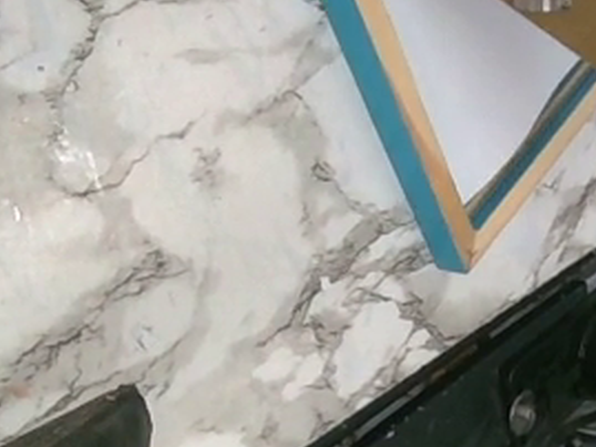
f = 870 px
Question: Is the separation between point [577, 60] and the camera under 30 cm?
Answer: no

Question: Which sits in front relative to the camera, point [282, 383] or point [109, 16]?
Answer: point [109, 16]

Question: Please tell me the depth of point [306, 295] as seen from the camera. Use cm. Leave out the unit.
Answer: 39

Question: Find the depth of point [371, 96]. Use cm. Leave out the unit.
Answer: 40

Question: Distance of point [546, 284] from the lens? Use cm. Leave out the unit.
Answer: 54

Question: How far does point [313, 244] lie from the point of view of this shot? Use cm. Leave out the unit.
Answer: 39

